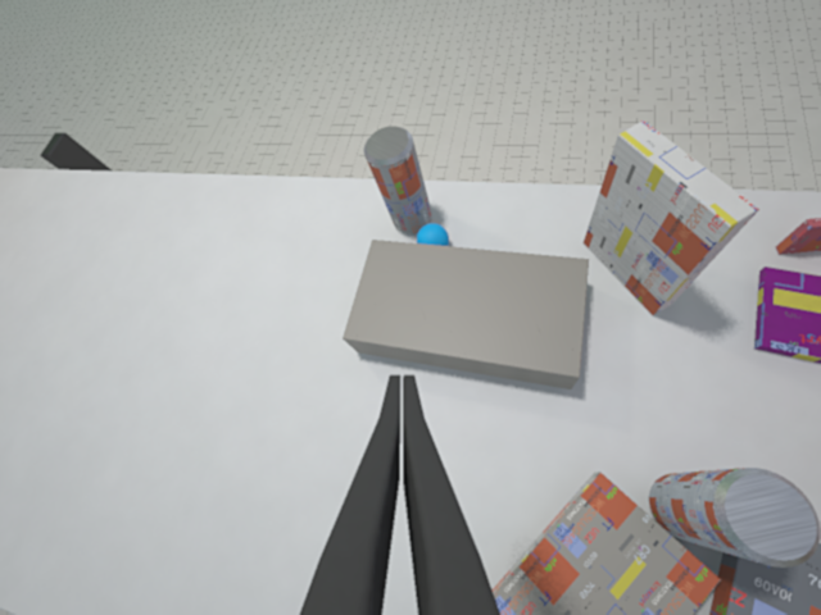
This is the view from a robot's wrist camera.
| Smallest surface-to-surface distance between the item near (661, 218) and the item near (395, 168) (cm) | 18.6 |
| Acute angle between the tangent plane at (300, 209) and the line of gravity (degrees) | 90 |
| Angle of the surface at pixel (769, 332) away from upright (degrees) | 89 |
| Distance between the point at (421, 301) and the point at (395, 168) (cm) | 14.0 |
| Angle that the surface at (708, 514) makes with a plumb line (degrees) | 0 |
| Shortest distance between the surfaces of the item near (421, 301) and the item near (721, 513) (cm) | 10.4 |
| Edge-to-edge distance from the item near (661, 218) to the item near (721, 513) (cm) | 15.3 |
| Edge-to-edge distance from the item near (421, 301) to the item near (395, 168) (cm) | 4.0 |
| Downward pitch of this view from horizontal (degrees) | 64 |
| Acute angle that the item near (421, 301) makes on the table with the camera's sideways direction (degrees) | 13 |
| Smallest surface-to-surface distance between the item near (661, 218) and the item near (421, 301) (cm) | 3.3 |
